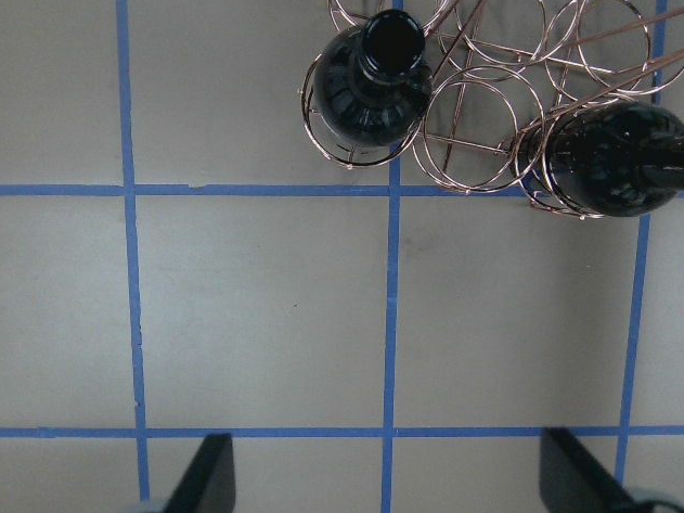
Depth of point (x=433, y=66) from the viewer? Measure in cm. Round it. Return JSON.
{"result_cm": 45}
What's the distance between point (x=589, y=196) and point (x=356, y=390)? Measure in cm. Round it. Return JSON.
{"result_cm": 28}
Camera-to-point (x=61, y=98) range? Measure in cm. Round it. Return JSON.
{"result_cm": 45}
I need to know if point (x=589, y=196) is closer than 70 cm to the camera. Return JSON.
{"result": true}
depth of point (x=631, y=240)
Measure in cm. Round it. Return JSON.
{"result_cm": 47}
